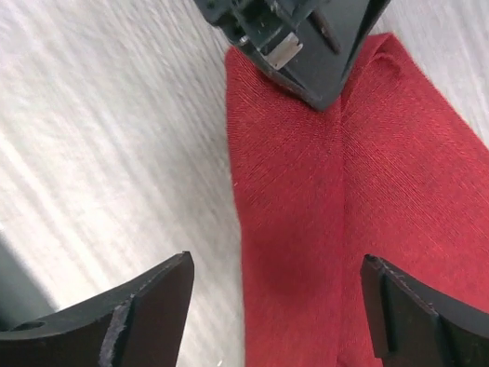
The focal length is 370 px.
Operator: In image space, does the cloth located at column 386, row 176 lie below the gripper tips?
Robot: no
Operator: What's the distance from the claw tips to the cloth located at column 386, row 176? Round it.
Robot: 4 inches
